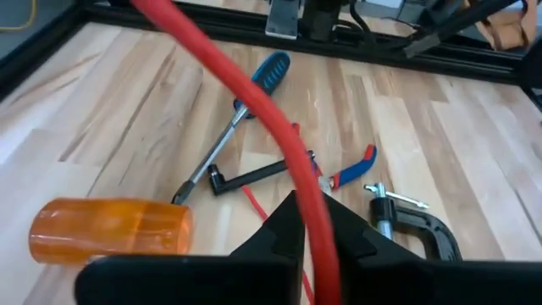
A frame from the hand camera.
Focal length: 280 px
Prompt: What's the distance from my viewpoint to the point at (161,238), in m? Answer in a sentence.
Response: The point at (161,238) appears at a camera distance of 0.190 m.

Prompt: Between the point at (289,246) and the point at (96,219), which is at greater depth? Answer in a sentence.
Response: When the point at (289,246) and the point at (96,219) are compared by camera distance, the farther is the point at (96,219).

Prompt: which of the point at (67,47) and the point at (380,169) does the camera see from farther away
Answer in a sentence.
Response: Between the point at (67,47) and the point at (380,169), the more distant from the lens is the point at (67,47).

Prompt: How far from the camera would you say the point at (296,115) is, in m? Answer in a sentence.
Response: The camera's distance to the point at (296,115) comes out to 0.349 m.

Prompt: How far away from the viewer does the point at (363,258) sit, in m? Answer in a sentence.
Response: Looking through the camera, the point at (363,258) is about 0.056 m away.

